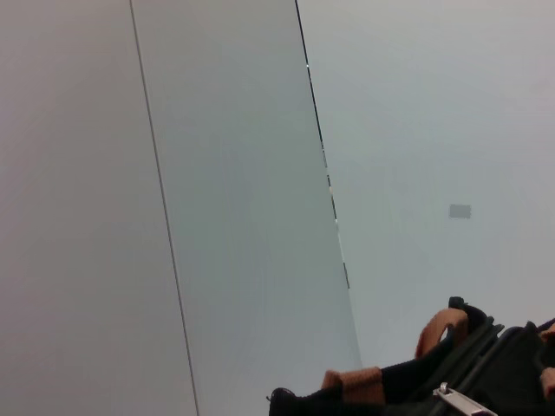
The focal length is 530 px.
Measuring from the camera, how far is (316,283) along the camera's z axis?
812 mm

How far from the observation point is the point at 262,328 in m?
0.659

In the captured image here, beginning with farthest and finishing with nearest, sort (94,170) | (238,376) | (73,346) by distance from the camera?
(238,376) → (94,170) → (73,346)

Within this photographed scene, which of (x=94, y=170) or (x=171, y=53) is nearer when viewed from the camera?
(x=94, y=170)

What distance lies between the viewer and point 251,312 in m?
0.646

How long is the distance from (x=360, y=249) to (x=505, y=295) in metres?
0.231

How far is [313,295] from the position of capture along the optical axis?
2.602 feet

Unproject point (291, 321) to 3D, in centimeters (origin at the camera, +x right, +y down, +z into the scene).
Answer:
(2.7, 15.2, 72.2)

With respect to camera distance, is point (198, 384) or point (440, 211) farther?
point (440, 211)

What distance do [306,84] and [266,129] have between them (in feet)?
0.608

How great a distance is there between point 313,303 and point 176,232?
304mm

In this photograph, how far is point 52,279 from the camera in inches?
16.67

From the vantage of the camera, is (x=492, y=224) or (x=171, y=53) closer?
(x=171, y=53)

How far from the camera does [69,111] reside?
47.2cm

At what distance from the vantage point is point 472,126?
0.802 metres

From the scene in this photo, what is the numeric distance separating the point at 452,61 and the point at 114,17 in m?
0.509

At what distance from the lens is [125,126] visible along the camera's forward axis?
1.731 feet

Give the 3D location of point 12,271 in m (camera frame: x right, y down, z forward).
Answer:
(-0.193, 0.046, 0.397)

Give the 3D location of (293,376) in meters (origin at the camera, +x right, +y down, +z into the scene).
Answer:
(0.029, 0.220, 0.700)

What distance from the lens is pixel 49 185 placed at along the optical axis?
43.9 centimetres

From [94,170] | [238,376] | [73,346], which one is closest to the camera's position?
[73,346]

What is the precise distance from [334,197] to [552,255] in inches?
13.43

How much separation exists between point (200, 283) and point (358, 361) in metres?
0.422
